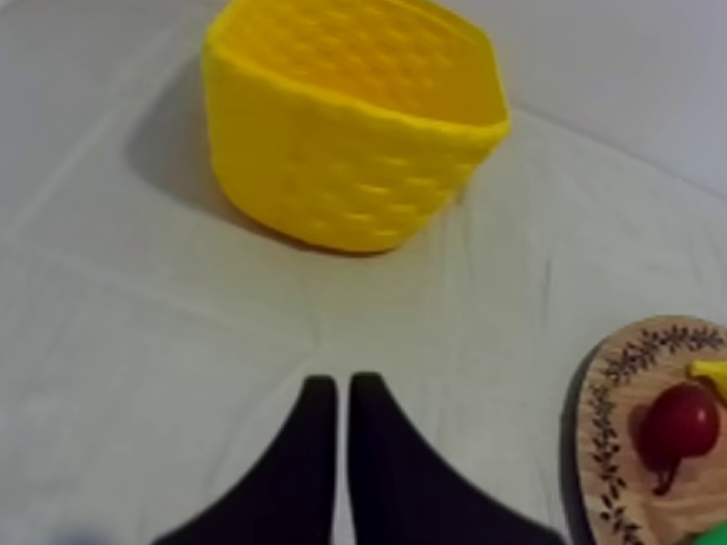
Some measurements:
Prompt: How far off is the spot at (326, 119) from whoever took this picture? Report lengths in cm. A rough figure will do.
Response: 34 cm

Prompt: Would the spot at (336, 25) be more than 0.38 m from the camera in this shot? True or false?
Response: true

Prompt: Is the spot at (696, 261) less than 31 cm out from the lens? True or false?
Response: false

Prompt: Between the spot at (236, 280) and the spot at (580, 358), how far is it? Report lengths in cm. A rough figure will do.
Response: 24 cm

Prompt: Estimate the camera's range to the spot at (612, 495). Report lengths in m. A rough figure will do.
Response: 0.33 m

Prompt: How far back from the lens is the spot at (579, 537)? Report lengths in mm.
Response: 317 mm

